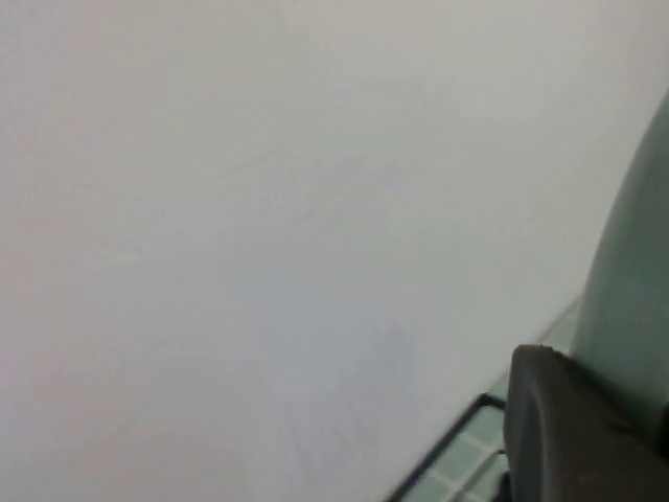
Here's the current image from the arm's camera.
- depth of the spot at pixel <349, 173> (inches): 18.7
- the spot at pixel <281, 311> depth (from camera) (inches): 18.6
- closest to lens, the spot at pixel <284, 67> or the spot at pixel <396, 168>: spot at pixel <284, 67>
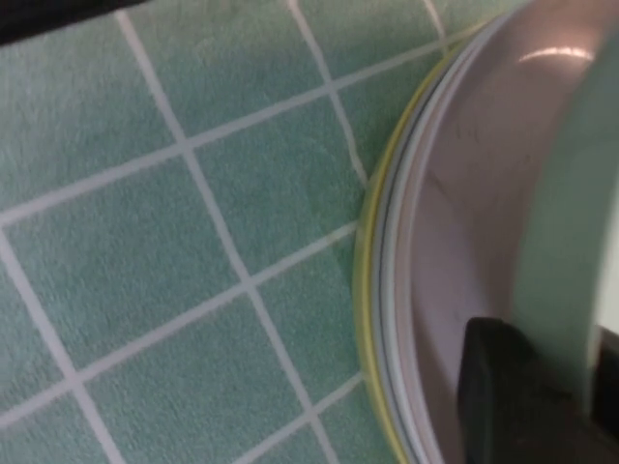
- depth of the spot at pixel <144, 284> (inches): 6.9
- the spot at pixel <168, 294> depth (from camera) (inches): 7.0
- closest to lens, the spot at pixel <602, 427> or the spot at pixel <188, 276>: spot at pixel <602, 427>
